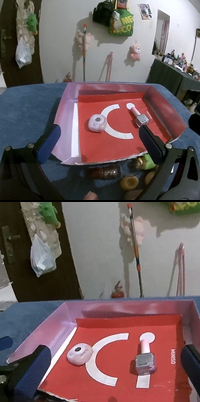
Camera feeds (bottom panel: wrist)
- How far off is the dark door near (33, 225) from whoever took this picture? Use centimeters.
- 101.1 centimeters.
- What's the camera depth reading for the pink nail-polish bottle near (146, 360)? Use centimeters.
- The depth is 24.3 centimeters.
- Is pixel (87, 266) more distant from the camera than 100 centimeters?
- Yep
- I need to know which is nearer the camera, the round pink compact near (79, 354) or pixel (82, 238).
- The round pink compact near (79, 354) is nearer the lens.
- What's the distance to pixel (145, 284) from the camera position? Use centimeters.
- Roughly 145.5 centimeters from the viewpoint.
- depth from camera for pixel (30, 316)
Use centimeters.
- 53.2 centimeters.
